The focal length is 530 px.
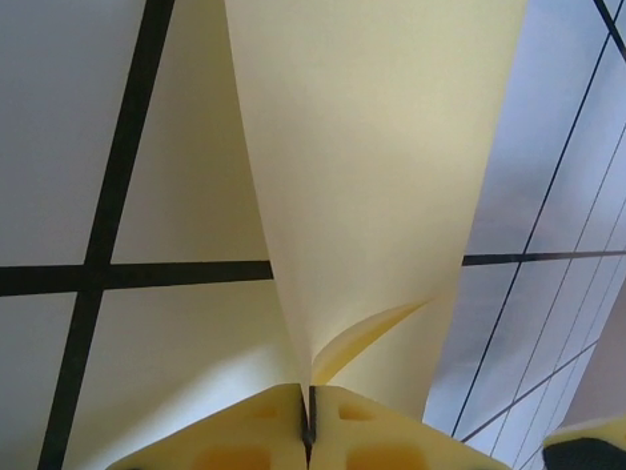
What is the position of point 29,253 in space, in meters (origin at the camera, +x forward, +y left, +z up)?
(0.065, 0.035, -0.002)

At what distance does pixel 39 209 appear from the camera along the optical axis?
6.4cm

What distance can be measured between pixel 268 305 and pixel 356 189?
3.0cm

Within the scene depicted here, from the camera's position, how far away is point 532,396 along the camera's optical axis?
376 millimetres

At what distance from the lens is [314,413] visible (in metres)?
0.079

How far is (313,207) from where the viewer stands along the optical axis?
10.3cm

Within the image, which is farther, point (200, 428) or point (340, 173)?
point (340, 173)

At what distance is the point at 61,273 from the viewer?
69 mm

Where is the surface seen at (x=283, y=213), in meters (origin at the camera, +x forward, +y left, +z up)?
(0.097, 0.006, 0.004)

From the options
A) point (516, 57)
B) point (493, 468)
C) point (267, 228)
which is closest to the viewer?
point (493, 468)

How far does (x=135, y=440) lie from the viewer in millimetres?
91

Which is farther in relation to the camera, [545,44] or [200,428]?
[545,44]

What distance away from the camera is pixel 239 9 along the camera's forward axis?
0.245ft

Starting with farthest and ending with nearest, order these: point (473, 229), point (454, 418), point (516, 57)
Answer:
point (454, 418) → point (473, 229) → point (516, 57)

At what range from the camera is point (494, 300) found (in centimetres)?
22.2

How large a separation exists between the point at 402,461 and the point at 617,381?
0.653 meters

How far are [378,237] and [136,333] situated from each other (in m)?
0.062

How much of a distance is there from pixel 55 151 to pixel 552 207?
0.225 m

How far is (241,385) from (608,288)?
0.466 m

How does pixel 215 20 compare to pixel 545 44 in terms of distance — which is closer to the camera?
pixel 215 20

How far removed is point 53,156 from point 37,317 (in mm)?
22

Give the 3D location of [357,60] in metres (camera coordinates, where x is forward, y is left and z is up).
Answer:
(0.097, -0.008, 0.033)

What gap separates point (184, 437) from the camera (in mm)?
72
